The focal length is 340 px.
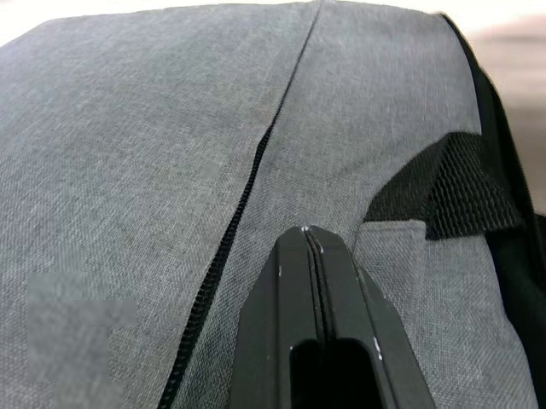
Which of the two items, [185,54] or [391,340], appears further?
[185,54]

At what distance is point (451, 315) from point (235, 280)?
2.24 inches

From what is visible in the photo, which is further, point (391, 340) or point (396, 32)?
point (396, 32)

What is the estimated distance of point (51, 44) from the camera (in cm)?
17.3

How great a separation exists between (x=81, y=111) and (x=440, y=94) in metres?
0.14

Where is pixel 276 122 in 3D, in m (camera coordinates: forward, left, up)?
(0.127, -0.001, 0.031)

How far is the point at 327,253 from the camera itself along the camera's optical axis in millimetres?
75

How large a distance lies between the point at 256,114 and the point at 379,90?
0.05 m

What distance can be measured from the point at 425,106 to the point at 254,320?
0.11 m

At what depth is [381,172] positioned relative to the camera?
0.11 metres

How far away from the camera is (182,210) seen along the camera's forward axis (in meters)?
0.10

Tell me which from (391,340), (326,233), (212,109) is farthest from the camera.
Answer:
(212,109)

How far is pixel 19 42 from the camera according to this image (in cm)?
18.2

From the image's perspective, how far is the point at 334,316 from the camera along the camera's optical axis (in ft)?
0.20

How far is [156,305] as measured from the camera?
84mm

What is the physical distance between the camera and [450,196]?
0.10 metres

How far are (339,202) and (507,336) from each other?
5.6 cm

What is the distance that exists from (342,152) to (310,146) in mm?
12

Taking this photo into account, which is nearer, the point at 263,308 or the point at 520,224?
the point at 263,308

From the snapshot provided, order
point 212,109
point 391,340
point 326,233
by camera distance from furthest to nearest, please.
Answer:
point 212,109, point 326,233, point 391,340

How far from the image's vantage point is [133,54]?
0.16 m

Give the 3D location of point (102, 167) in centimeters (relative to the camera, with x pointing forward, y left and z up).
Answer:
(11.2, 5.7, 1.2)

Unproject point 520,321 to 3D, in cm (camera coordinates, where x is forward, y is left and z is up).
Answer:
(8.3, -6.1, -2.9)
